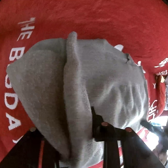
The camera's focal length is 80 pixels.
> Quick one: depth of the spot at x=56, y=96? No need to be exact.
Estimated at 9 centimeters.
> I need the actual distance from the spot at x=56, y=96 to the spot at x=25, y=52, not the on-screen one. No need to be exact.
It comes to 11 centimeters.
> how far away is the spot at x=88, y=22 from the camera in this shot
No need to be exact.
About 13 centimeters.
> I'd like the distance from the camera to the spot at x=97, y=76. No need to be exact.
Close to 14 centimeters.
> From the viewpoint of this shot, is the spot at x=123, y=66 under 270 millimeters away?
yes
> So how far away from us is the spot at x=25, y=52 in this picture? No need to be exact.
12 centimeters, roughly.
